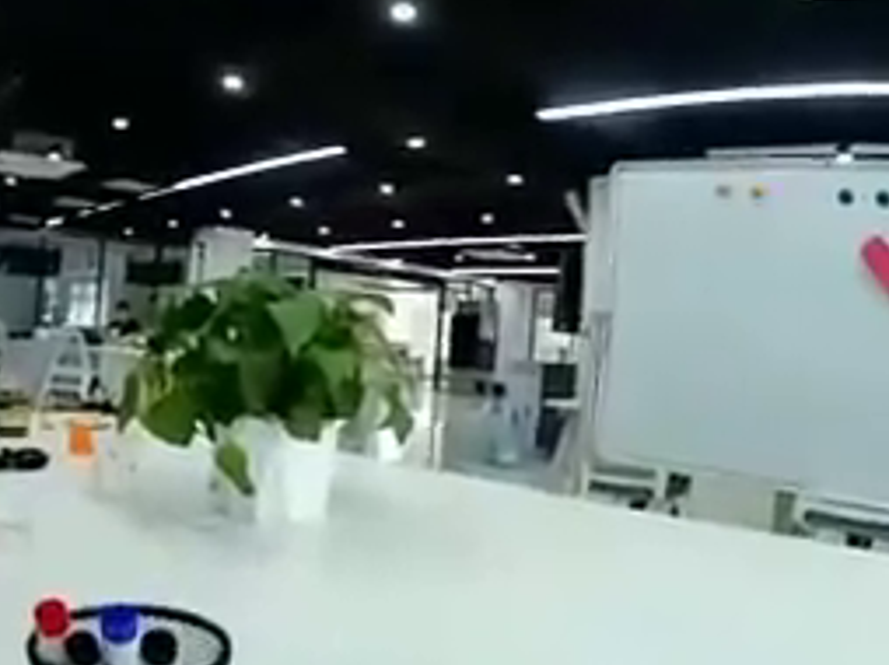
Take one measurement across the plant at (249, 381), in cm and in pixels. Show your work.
True size ≈ 30.4 cm
Endpoints: (141, 423), (383, 331)
Size in the image = sqrt((383 - 141)^2 + (423 - 331)^2) = 259 px
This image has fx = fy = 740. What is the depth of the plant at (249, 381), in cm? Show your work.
Distance from the camera = focal length * true size / size in the image = 740 * 30.4 / 259 = 86.9 cm
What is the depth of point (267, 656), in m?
0.504
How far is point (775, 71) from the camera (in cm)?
347.2
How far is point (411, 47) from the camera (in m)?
3.824
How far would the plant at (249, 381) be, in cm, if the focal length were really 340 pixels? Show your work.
Distance from the camera = focal length * true size / size in the image = 340 * 30.4 / 259 = 39.9 cm
